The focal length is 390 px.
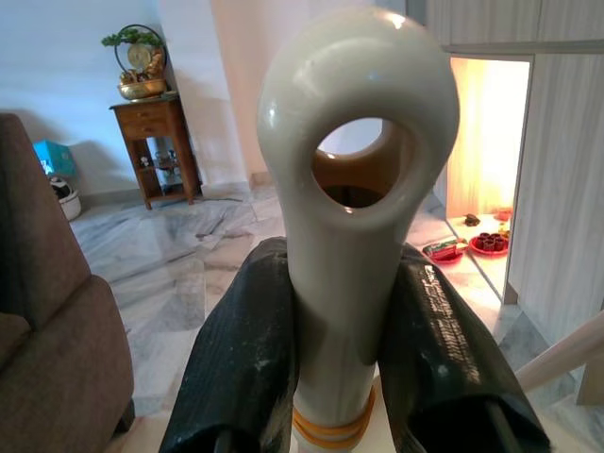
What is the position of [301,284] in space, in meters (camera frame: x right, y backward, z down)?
(-0.001, -0.070, 0.011)

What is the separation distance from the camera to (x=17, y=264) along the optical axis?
0.748m

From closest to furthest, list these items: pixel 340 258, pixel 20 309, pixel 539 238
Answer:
pixel 340 258, pixel 20 309, pixel 539 238

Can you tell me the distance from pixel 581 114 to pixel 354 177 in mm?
935

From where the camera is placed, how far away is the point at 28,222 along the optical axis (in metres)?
0.764

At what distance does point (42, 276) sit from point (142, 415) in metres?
0.498

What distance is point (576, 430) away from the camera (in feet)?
2.740

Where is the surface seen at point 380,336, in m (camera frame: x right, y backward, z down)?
(0.016, -0.078, 0.023)

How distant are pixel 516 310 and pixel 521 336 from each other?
0.119 metres

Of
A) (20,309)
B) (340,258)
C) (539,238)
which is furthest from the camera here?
(539,238)

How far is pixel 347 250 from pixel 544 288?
3.712 feet

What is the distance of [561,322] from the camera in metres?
0.929

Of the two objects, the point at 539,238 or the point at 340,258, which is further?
the point at 539,238

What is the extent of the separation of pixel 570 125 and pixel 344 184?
3.181ft

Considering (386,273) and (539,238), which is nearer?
(386,273)

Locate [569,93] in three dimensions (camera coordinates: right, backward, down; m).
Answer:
(0.569, -0.823, -0.282)

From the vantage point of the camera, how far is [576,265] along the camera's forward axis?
0.846 metres

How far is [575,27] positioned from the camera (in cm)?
78.9

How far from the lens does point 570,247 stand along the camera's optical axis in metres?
0.861

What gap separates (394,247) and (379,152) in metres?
0.017

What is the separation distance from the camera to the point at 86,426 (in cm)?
79.1

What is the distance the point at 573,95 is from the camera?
809 millimetres

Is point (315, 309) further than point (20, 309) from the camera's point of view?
No
